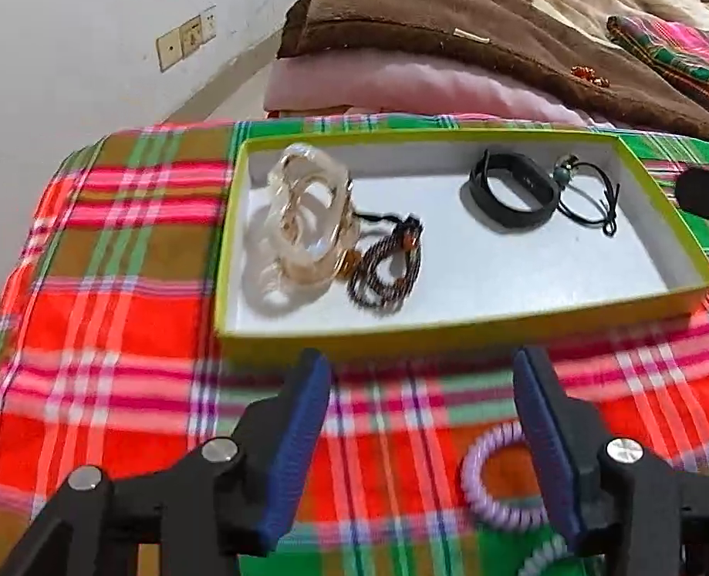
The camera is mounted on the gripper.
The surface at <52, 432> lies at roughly 19.8 centimeters from the camera.
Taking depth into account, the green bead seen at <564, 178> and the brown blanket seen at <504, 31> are 29.3 centimeters apart.
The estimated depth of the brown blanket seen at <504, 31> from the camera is 49.0 centimeters.
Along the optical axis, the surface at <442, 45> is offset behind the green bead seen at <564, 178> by 13.4 centimeters.
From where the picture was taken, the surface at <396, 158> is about 31.7 centimeters away.
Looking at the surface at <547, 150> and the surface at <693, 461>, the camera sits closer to the surface at <693, 461>.
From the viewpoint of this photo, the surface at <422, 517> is 18.6 centimeters away.
